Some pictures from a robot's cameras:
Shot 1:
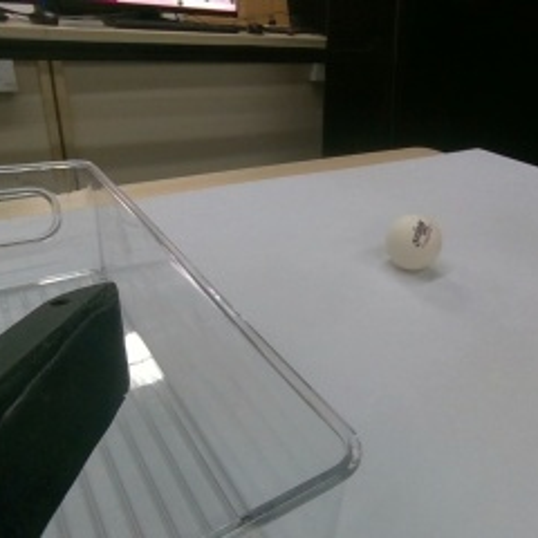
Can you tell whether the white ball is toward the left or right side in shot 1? Right
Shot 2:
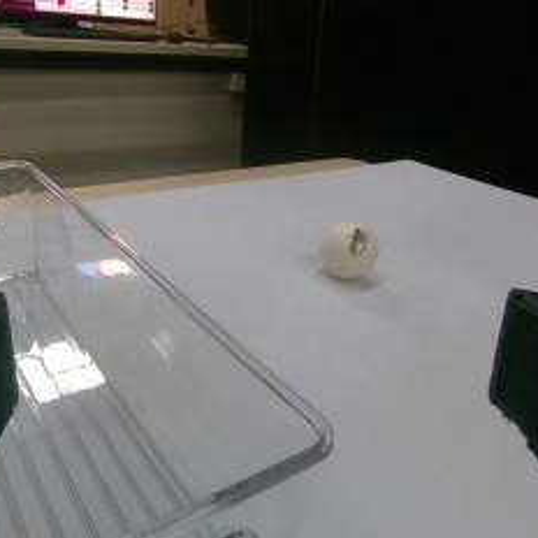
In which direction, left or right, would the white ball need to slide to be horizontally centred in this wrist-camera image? Left
